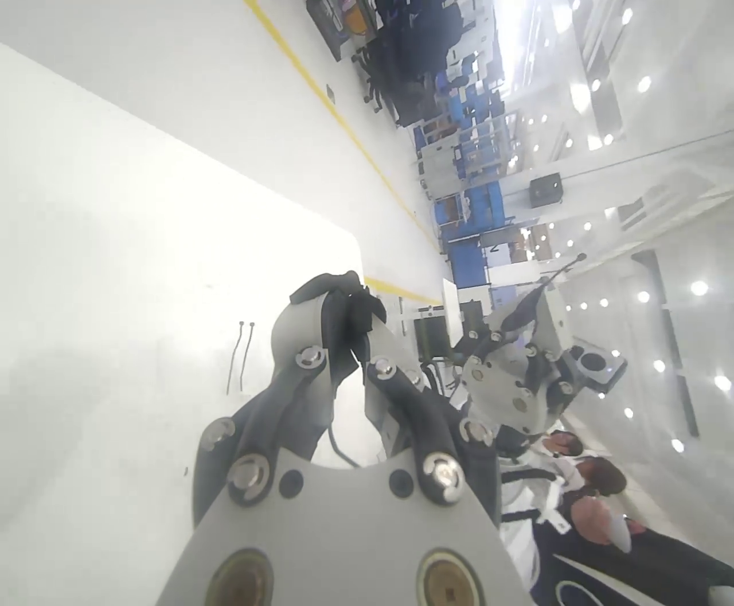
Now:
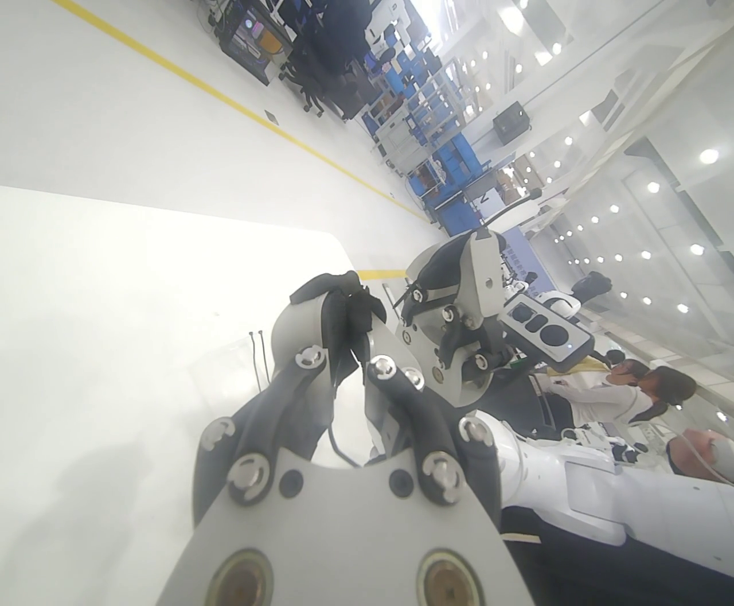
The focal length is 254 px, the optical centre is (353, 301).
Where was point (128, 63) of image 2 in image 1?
out of view
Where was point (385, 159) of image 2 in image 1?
[420, 177]
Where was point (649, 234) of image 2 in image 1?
[625, 336]
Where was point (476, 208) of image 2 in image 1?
[485, 254]
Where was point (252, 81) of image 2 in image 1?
[325, 51]
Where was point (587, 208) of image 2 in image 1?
[581, 292]
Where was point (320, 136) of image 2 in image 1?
[369, 131]
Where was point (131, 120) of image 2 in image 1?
[189, 38]
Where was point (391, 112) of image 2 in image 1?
[442, 136]
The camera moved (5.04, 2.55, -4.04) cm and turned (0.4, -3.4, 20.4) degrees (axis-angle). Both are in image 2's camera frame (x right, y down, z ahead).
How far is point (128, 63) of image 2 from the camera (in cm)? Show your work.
Match in image 1: out of view, so can't triangulate
Depth ≈ 137.0 cm
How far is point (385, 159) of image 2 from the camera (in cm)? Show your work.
Match in image 1: (420, 177)
Lens distortion: small
Corrected for the turn = (420, 177) rotated by (-0.4, 3.4, -20.4) degrees = (388, 159)
Disparity in x = 388 - 385 = 3 px, too small to triangulate
Depth ≈ 523.4 cm
